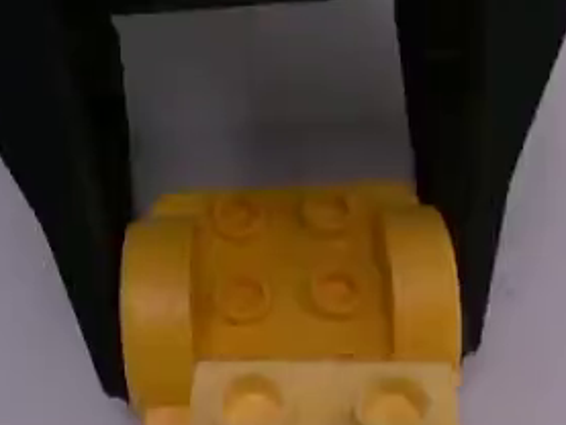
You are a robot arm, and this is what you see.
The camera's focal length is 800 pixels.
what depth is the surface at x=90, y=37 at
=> 13.8 centimetres
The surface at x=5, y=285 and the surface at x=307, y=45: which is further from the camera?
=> the surface at x=307, y=45
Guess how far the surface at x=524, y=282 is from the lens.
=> 16.7 centimetres
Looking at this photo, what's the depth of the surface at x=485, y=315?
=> 16.3 centimetres
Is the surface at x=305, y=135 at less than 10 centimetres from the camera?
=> no
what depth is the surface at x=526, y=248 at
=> 17.1 centimetres
